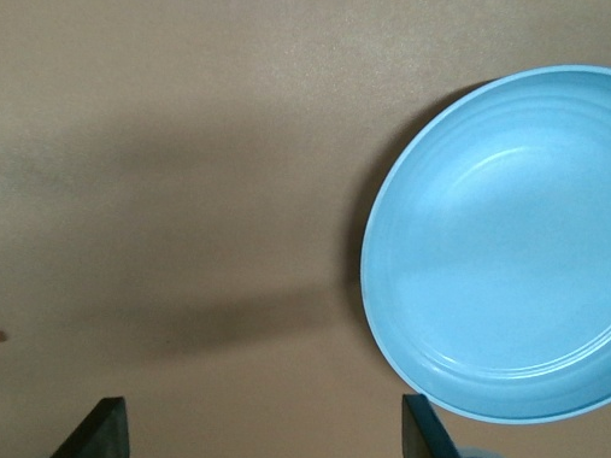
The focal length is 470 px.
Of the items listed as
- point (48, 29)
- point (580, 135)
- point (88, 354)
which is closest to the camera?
point (48, 29)

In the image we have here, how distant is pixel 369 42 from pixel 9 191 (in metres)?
0.208

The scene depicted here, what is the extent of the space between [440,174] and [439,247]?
0.042 meters

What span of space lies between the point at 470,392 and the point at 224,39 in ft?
0.796

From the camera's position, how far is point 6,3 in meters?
0.226

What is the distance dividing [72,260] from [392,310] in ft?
0.599

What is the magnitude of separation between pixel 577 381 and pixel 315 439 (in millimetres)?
164

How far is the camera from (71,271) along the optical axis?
10.25 inches

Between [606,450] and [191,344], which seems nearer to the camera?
[191,344]

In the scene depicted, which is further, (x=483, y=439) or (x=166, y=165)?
(x=483, y=439)

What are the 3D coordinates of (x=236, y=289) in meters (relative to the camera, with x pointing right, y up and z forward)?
(-0.040, -0.035, 0.268)

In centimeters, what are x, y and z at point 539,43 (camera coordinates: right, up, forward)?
(12.2, 9.7, 24.5)

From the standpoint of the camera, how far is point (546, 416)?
10.69 inches

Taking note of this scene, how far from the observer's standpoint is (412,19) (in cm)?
23.9

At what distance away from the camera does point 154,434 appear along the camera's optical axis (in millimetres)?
289

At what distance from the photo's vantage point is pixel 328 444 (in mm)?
297

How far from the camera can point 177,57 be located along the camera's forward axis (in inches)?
9.32

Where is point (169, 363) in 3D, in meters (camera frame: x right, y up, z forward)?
(-0.082, -0.081, 0.277)

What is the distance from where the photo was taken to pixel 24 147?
0.797 ft

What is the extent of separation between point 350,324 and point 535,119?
152 mm

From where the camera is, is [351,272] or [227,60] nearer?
[227,60]

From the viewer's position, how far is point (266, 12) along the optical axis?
23.4cm

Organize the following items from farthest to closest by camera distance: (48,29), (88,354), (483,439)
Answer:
(483,439) → (88,354) → (48,29)
